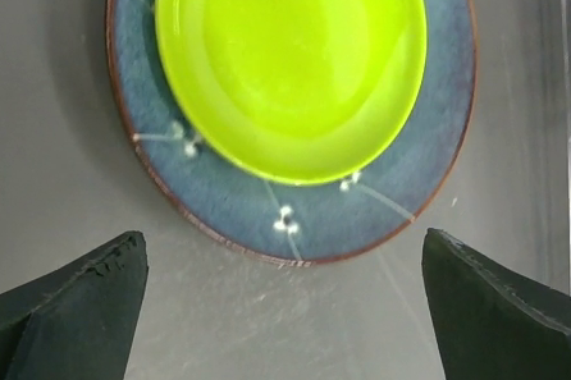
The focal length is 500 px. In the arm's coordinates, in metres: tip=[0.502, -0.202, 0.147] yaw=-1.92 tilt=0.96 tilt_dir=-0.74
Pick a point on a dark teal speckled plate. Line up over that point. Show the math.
Dark teal speckled plate: at (300, 225)
Where the gripper would land: (195, 220)
Gap right in the image ~ 0.059 m
Gap up in the image ~ -0.006 m
Image right, in the arm's axes = (cos(yaw), sin(yaw)) = (cos(-1.92), sin(-1.92)) = (-0.342, -0.940)
Image up, in the arm's axes = (-sin(yaw), cos(yaw)) = (0.940, -0.342)
Move = gap right * image right + gap up * image up = 0.059 * (-0.342, -0.940) + (-0.006) * (0.940, -0.342) = (-0.026, -0.053) m
Target = tip + move = (0.502, -0.202) + (-0.026, -0.053) = (0.476, -0.255) m
Distance to move = sqrt((-0.026)**2 + (-0.053)**2) = 0.059 m
Lined up already (within 0.02 m)? 0.059 >= 0.02, so no
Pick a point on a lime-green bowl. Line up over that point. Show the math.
Lime-green bowl: at (291, 18)
Where the gripper would land: (195, 220)
Gap right in the image ~ 0.054 m
Gap up in the image ~ 0.100 m
Image right, in the arm's axes = (cos(yaw), sin(yaw)) = (cos(-1.92), sin(-1.92)) = (-0.342, -0.940)
Image up, in the arm's axes = (-sin(yaw), cos(yaw)) = (0.940, -0.342)
Move = gap right * image right + gap up * image up = 0.054 * (-0.342, -0.940) + 0.100 * (0.940, -0.342) = (0.076, -0.085) m
Target = tip + move = (0.502, -0.202) + (0.076, -0.085) = (0.578, -0.287) m
Distance to move = sqrt(0.076**2 + (-0.085)**2) = 0.114 m
Lined up already (within 0.02 m)? 0.114 >= 0.02, so no
